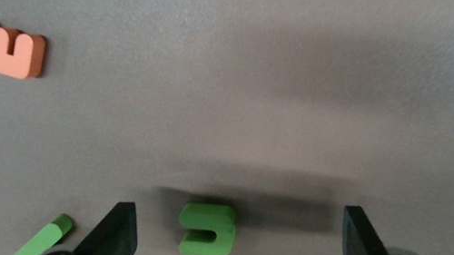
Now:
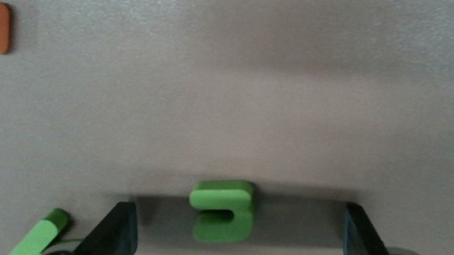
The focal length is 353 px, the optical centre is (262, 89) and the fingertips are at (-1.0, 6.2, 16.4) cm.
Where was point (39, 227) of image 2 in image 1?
[46, 229]
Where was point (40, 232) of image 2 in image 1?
[46, 234]
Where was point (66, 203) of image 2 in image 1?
[72, 210]
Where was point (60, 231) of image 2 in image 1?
[64, 235]
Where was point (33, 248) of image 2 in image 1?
[39, 247]
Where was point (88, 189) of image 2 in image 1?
[93, 198]
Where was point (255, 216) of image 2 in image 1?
[236, 238]
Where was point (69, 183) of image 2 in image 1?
[77, 193]
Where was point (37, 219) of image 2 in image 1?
[45, 222]
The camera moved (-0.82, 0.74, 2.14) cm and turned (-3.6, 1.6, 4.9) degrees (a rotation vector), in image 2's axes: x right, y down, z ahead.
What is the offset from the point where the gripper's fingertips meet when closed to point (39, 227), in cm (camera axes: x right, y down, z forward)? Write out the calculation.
In image 1: (46, 229)
Lens distortion: small
Without the rotation = (46, 229) rotated by (3.6, -1.6, -4.9) degrees = (50, 224)
Shift in x = 50 - 39 = 11 px
Pixels from centre = 50 - 262 = -212 px
Depth = (focal length × move right - pixels from centre × move ahead) / shift = (353 × (-0.82) - (-212) × 2.14) / 11 = (-289.46 - (-453.68)) / 11 = 164.22 / 11 = 14.9 cm
Right of the camera = (x - centre x) × depth / focal length = (39 - 262) × 14.9 / 353 = -9.4 cm
Down from the camera = (y - centre y) × depth / focal length = (227 - 89) × 14.9 / 353 = 5.8 cm
Offset = (right, down, depth) - fingertips = (-9.4, 5.8, 14.9) - (-1.0, 6.2, 16.4) = (-8.4, -0.4, -1.5) cm
Between the fingers? no
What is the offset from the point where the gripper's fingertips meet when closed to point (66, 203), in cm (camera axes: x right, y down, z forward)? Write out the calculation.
In image 1: (72, 210)
Lens distortion: small
Without the rotation = (72, 210) rotated by (3.6, -1.6, -4.9) degrees = (73, 203)
Shift in x = 73 - 66 = 7 px, too small to triangulate
Depth by eye ≈ 15.0 cm
Right of the camera = (x - centre x) × depth / focal length = (66 - 262) × 15.0 / 353 = -8.3 cm
Down from the camera = (y - centre y) × depth / focal length = (203 - 89) × 15.0 / 353 = 4.8 cm
Offset = (right, down, depth) - fingertips = (-8.3, 4.8, 15.0) - (-1.0, 6.2, 16.4) = (-7.3, -1.4, -1.4) cm
Between the fingers? no
